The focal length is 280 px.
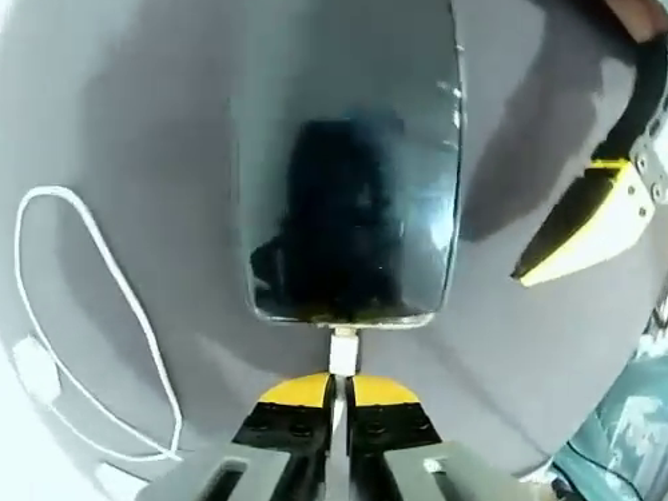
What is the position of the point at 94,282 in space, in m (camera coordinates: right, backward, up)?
(-0.130, -0.111, -0.018)

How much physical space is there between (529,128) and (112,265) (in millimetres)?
197

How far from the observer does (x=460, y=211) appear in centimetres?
9.4

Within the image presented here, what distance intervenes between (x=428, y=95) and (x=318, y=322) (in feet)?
0.300

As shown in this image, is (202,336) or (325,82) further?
(202,336)

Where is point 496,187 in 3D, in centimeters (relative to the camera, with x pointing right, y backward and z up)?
(6.3, -9.5, 2.4)

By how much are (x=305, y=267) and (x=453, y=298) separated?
6.2 centimetres

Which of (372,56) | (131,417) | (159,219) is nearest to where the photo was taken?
(372,56)

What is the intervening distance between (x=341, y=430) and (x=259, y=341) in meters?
0.075

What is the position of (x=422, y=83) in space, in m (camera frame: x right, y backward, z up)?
(0.030, -0.080, 0.056)

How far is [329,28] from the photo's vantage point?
0.246 feet

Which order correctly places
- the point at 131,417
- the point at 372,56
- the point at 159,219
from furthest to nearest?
1. the point at 131,417
2. the point at 159,219
3. the point at 372,56

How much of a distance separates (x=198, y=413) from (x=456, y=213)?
0.172 metres

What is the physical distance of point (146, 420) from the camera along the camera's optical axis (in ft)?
0.471

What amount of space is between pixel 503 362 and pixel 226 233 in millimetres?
145

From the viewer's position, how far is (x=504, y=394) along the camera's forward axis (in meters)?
0.128

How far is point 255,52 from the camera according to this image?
0.257 feet

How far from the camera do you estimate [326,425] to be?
0.239ft

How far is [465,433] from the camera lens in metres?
0.137

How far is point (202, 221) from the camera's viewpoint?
10.1cm

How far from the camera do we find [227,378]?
0.408ft

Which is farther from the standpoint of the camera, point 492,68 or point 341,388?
point 341,388
